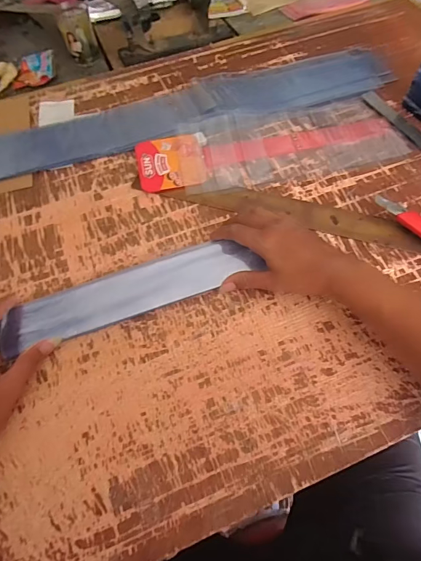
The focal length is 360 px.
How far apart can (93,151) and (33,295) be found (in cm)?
26.8

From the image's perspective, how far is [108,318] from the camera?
17.82 inches

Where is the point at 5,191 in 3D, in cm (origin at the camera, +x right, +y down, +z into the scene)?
(-32.0, -13.8, 58.1)

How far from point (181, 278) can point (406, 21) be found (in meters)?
0.779

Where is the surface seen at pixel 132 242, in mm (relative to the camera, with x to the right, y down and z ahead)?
(-110, -53, 516)

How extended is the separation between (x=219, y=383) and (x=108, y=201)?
326 millimetres

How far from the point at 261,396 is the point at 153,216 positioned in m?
0.298

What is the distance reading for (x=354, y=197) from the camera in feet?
1.736

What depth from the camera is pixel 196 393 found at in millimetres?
408

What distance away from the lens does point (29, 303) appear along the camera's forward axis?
1.530 ft

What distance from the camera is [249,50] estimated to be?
74.6 cm

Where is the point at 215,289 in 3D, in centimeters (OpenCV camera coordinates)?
(0.6, 1.2, 46.8)

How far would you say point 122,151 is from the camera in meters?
0.612

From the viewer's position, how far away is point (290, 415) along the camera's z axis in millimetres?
388

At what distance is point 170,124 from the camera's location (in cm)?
61.6

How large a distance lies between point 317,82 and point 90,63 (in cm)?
46.5

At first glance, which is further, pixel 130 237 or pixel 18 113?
pixel 18 113

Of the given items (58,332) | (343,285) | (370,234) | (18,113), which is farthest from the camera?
(18,113)

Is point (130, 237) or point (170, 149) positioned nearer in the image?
point (130, 237)

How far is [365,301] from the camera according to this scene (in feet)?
1.235

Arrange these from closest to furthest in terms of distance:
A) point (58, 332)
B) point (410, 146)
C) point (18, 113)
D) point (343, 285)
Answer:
point (343, 285)
point (58, 332)
point (410, 146)
point (18, 113)

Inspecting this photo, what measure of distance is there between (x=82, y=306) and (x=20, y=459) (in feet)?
0.577

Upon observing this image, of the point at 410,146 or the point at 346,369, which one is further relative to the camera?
the point at 410,146
